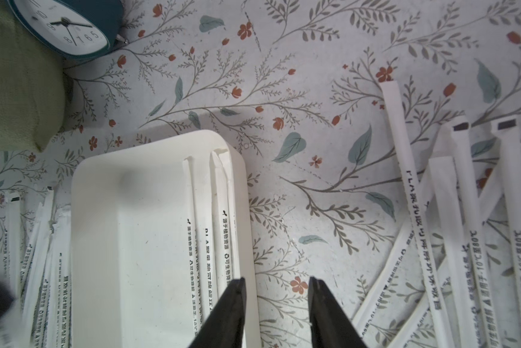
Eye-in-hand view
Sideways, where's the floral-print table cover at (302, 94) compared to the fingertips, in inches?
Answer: right by 0.9in
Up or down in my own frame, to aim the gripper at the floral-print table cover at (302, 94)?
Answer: up
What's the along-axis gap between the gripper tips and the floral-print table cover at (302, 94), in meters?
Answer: approx. 0.139m
